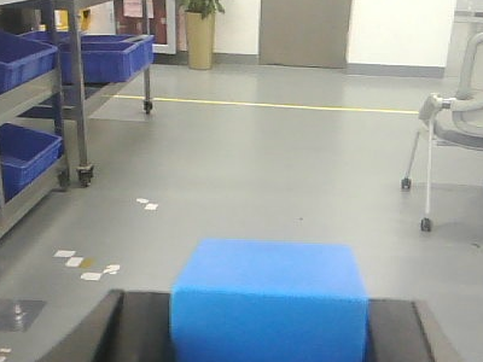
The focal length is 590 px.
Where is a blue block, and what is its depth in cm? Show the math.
Position in the image: (268, 315)
Edges: (177, 349), (363, 359)
Span in pixels = √((363 − 177)² + (359 − 349)²) = 186 px
Physical span ≈ 3.0 cm
Distance from the camera = focal length × physical span ÷ span in pixels = 590 × 3.0 ÷ 186 = 9.5 cm
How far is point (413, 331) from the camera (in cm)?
9.8
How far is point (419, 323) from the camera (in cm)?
10.0
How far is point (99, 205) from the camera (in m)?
2.663
